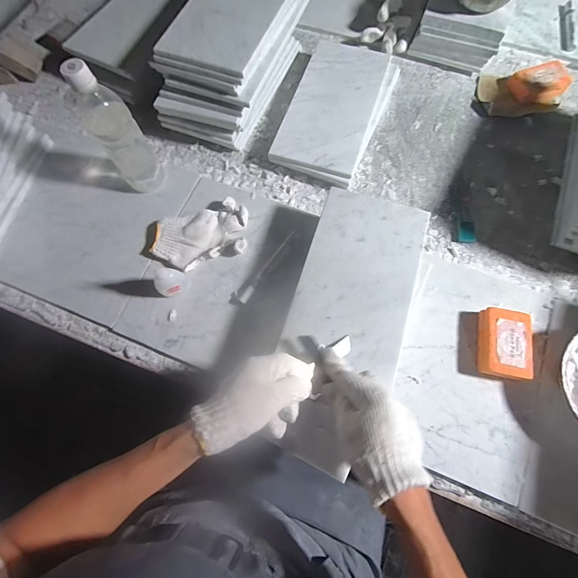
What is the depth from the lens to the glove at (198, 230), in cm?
52.2
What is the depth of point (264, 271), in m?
0.499
